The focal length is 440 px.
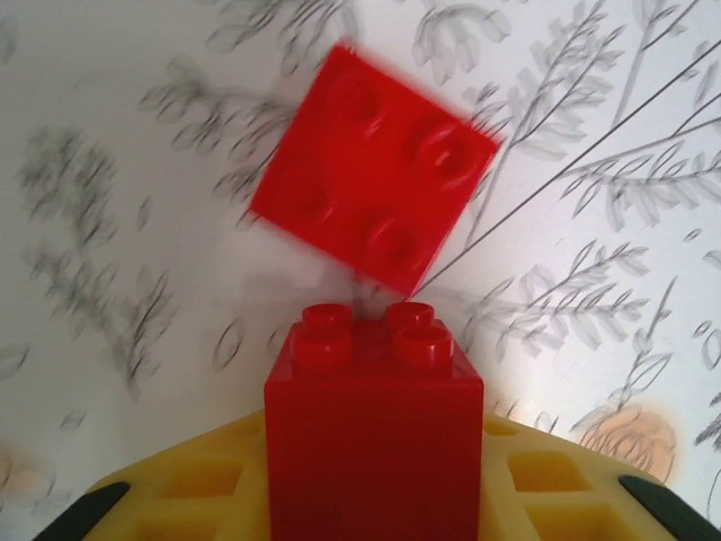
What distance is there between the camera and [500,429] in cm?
7.9

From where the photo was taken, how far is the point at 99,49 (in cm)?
8.2

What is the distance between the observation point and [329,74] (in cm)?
6.7

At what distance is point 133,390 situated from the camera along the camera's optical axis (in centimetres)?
9.3

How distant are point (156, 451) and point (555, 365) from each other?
9.2 cm

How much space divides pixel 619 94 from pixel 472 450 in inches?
3.08

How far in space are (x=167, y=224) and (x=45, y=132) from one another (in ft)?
0.092

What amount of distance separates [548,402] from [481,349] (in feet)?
0.070

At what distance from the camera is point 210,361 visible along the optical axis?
0.093m

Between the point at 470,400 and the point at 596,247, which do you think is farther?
the point at 596,247

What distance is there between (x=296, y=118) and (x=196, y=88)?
0.029 m

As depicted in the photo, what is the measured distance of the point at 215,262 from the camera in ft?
0.295

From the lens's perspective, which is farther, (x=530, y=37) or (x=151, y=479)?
(x=530, y=37)

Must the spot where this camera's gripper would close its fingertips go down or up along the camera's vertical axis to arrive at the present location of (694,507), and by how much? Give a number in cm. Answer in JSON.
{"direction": "down", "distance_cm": 2.5}

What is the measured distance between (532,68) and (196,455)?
0.314 feet

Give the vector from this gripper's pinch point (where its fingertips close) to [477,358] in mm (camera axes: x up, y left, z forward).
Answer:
(15, -23, 4)

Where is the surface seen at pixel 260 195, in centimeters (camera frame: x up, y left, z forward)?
(1.2, 1.7, 7.2)

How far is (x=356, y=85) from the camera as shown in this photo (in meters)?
0.067

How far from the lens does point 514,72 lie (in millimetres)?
88

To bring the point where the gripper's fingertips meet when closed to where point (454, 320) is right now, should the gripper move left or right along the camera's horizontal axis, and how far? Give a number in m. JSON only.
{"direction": "right", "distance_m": 0.018}

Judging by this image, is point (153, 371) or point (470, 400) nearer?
point (470, 400)

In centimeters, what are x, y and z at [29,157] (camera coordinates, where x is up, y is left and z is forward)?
(2.2, 6.5, 8.4)

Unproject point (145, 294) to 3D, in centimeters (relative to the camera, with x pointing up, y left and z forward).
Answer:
(-0.5, 4.5, 9.0)

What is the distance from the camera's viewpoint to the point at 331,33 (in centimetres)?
8.5

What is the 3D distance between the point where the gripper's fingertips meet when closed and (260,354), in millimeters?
29
